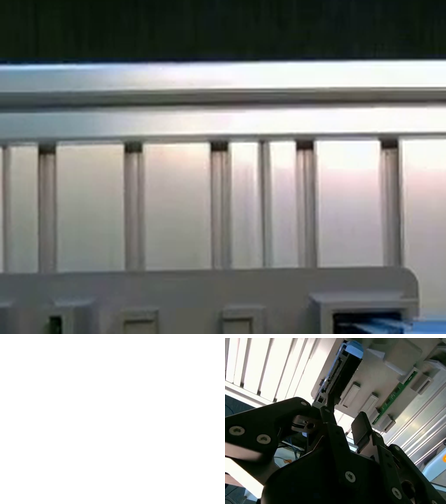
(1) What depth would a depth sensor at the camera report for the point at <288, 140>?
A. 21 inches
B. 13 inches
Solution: B.
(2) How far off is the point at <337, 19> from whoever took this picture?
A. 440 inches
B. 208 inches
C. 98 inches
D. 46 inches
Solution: D.
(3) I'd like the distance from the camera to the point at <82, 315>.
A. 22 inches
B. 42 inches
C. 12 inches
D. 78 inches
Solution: C.
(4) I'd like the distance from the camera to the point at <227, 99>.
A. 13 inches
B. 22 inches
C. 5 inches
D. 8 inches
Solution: A.
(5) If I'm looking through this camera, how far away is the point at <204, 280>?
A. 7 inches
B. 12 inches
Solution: B.
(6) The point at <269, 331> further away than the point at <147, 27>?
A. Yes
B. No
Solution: B.
